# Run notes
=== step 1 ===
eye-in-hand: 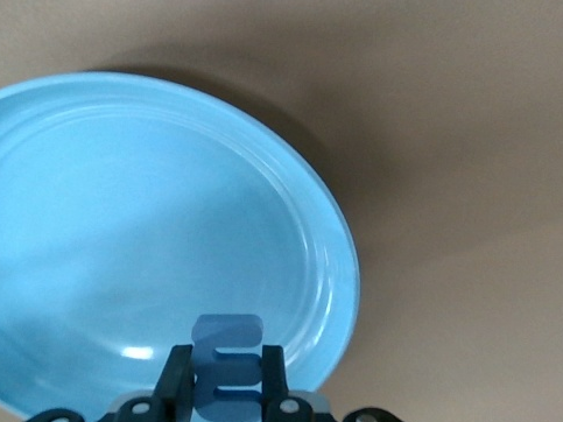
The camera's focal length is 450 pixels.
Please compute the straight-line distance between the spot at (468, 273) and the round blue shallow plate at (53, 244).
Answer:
Looks like 19.5 centimeters.
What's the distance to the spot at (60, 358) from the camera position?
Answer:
The spot at (60, 358) sits about 22.5 centimeters away.
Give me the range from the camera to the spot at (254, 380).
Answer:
14.6 centimeters.
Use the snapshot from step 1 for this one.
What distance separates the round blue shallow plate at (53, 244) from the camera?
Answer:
About 19.8 centimeters.
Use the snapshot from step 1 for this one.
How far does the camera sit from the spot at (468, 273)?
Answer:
It's roughly 22.4 centimeters from the lens.
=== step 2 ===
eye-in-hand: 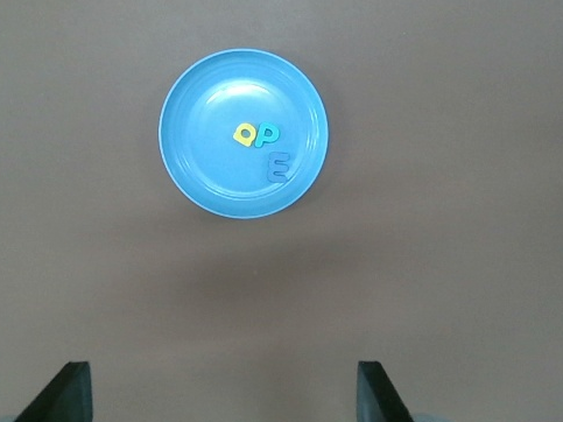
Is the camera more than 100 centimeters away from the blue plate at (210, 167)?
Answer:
no
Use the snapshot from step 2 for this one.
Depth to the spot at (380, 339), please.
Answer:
62.7 centimeters or so.
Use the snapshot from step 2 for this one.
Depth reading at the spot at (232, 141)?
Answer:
It's about 54.2 centimeters away.
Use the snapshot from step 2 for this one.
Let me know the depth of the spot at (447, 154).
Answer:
Around 57.1 centimeters.
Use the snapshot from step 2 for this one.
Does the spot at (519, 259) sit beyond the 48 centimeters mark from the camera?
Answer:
yes
